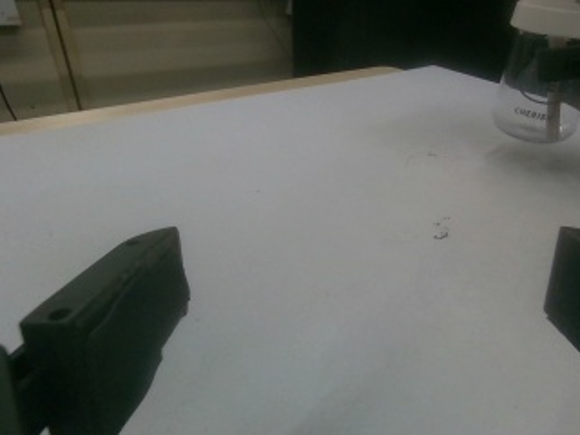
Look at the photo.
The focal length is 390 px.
Where along the depth axis is the jar, counting from the camera?
=> 0.290m
